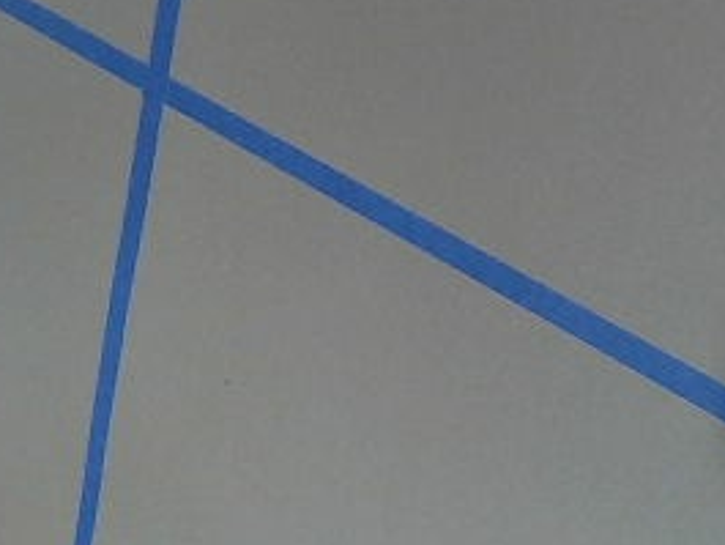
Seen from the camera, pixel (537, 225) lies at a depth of 0.38 m.
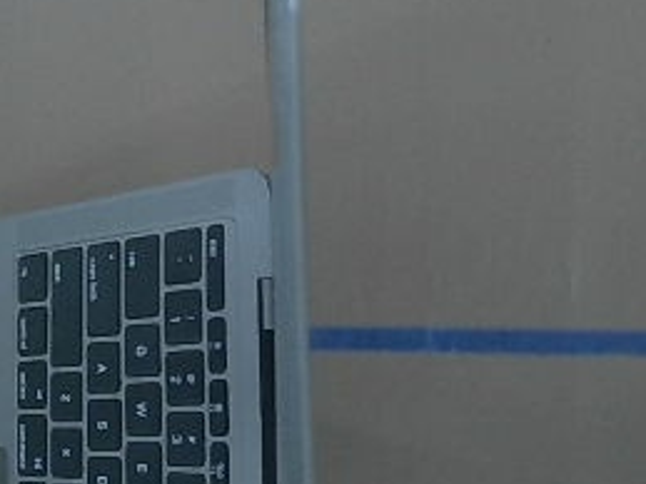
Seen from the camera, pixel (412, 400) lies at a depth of 0.46 m.
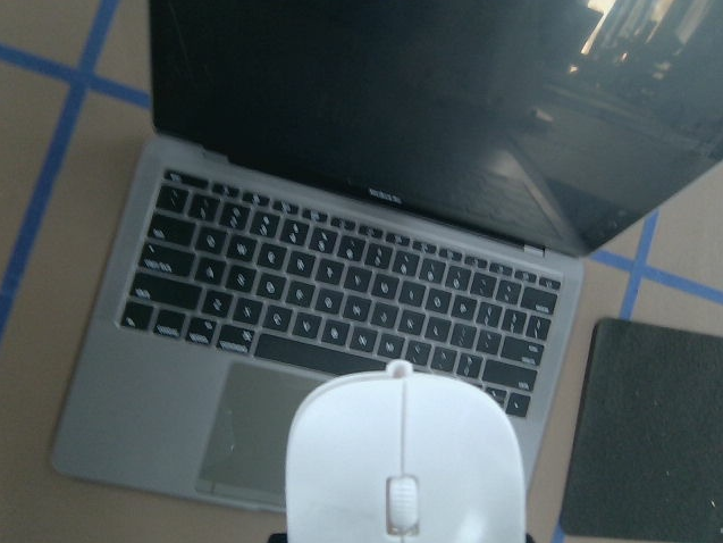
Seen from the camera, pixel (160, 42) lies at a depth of 0.27 m.
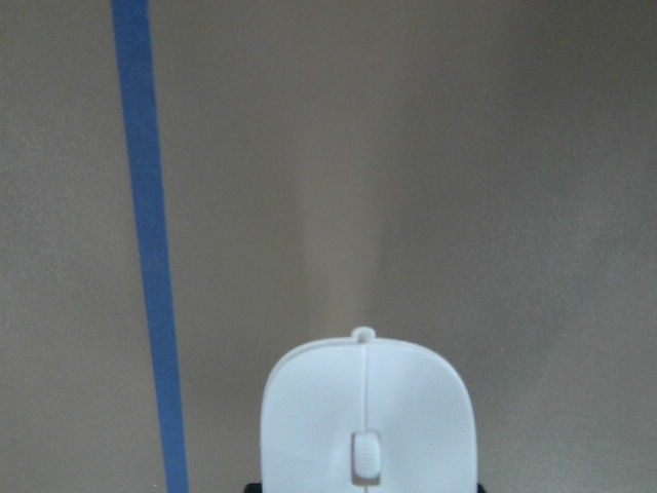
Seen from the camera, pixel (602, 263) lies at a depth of 0.18 m.
